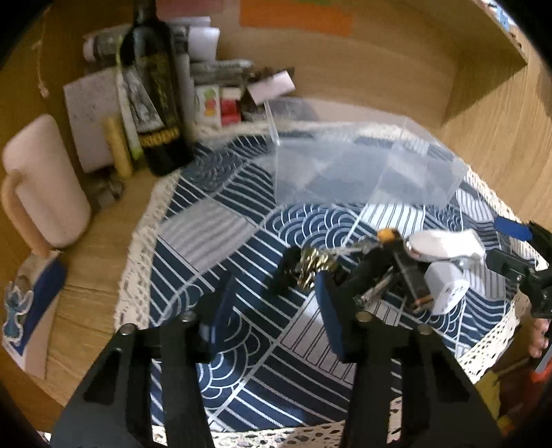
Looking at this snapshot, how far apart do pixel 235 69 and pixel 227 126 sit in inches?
3.57

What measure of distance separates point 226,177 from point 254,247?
0.346 ft

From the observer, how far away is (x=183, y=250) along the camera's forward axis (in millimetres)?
168

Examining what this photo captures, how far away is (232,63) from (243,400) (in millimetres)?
365

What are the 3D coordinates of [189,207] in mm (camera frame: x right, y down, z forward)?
(-91, -17, 208)

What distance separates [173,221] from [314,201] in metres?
0.14

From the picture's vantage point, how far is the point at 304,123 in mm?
316

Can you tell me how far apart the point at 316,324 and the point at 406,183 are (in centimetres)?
18.0

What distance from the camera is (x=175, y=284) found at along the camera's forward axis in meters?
0.14

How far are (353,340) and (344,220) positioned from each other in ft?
0.51

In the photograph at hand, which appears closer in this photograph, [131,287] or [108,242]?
[131,287]

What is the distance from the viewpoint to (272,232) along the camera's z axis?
19.3cm

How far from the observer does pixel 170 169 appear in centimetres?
25.6

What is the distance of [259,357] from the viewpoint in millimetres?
115

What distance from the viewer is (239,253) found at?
0.572 ft

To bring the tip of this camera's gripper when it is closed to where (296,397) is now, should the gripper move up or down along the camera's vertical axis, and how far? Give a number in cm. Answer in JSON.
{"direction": "down", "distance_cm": 7.3}

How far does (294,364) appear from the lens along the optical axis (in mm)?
114

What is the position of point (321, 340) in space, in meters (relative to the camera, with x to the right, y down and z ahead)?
(0.031, 0.080, 0.127)

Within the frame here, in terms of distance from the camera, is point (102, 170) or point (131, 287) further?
point (102, 170)

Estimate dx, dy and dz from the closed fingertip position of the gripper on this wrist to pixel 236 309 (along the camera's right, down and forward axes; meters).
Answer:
(-0.027, 0.026, 0.008)

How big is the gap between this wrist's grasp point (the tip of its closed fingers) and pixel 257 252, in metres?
0.05

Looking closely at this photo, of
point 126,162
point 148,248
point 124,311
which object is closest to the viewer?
point 124,311

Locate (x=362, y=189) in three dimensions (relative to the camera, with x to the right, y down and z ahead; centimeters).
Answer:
(9.1, -3.5, 20.9)

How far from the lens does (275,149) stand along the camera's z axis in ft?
0.55

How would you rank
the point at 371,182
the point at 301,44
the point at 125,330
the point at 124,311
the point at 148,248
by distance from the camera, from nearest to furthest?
the point at 125,330
the point at 124,311
the point at 148,248
the point at 371,182
the point at 301,44

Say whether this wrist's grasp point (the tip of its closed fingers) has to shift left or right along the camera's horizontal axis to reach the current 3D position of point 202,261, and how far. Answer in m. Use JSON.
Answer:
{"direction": "left", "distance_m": 0.059}

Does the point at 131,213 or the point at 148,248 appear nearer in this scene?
the point at 148,248
